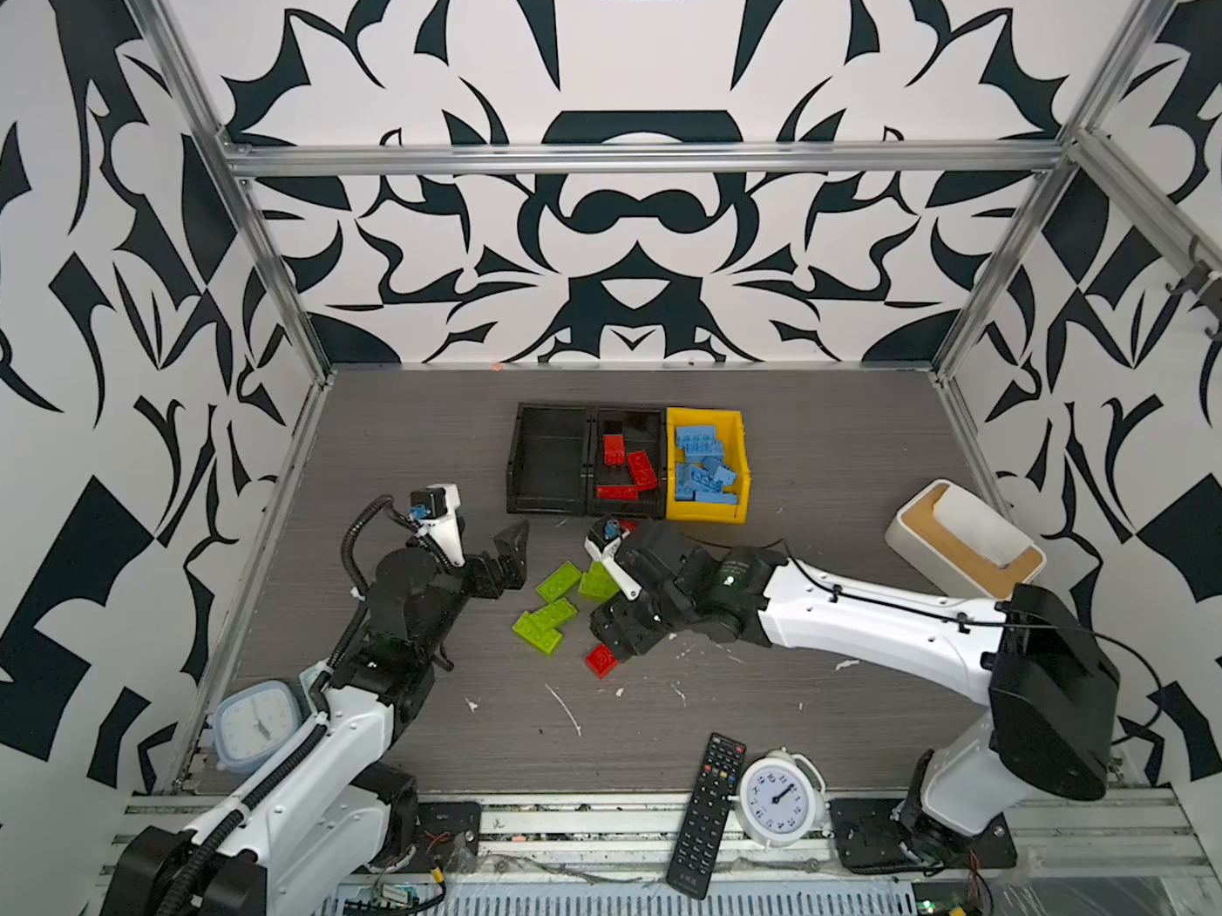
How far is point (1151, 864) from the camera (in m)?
0.743
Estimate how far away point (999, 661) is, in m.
0.445
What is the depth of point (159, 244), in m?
0.860
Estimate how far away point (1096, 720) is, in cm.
46.0
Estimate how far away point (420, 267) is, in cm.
111.9
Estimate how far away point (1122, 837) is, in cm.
77.2
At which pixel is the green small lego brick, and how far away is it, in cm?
(562, 579), 95.9 cm
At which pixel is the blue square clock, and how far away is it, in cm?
(248, 720), 80.9 cm
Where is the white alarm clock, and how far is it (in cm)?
(780, 800), 75.9 cm
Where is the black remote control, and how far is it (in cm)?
(719, 770), 79.2 cm
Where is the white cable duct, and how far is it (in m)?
(449, 905), 0.717 m
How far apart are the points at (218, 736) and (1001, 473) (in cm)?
123.6
